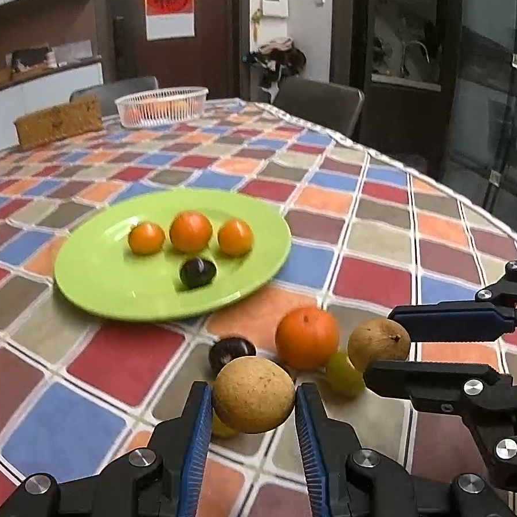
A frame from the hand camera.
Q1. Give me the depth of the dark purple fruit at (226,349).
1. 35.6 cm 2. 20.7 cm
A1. 2

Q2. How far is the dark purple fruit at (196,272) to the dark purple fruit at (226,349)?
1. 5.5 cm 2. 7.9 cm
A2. 2

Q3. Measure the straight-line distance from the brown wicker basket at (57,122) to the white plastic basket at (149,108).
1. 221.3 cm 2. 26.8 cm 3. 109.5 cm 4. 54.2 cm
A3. 2

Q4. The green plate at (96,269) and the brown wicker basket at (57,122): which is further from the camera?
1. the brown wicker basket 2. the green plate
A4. 1

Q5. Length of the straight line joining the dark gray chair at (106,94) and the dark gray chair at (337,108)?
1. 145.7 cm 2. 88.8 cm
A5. 2

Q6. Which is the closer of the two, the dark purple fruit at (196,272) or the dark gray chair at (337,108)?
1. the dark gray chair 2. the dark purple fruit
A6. 2

